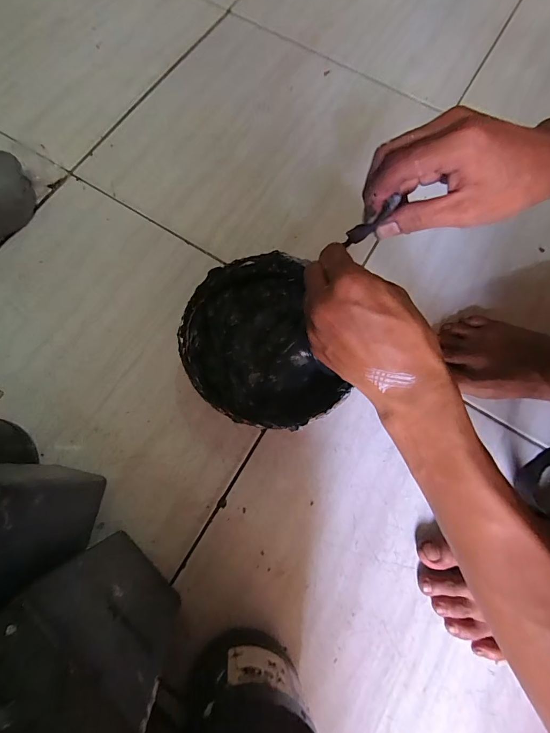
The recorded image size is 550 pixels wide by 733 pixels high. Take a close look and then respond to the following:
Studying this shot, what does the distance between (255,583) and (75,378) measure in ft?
0.955

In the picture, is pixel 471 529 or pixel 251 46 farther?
pixel 251 46

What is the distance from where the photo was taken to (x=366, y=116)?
20.62 inches

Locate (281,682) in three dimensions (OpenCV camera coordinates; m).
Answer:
(0.002, 0.229, 0.266)

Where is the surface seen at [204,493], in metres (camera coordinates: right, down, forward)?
(-0.078, 0.133, 0.374)

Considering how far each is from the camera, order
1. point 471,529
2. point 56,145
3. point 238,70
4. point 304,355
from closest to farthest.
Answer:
point 471,529, point 304,355, point 56,145, point 238,70

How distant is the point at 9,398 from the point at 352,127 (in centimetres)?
57.3

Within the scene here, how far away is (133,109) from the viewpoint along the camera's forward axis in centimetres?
49.9

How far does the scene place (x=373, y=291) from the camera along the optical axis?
245mm

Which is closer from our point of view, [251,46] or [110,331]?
[110,331]

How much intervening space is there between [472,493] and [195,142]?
532 mm

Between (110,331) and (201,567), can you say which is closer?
(201,567)

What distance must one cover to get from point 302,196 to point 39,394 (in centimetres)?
41.5

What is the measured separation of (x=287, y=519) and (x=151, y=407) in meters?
0.188

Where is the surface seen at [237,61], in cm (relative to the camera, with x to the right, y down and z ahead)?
(-6.4, -48.0, 55.0)

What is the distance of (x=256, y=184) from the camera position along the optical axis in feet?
1.626

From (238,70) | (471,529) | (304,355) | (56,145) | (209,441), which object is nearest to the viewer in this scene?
(471,529)

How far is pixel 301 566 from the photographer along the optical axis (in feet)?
1.218

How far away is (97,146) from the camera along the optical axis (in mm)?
474

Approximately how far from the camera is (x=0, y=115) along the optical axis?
1.535ft

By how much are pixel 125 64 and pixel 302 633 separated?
79.1 cm

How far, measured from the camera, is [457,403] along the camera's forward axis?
0.242 metres

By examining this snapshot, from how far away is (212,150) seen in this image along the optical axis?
0.500 meters
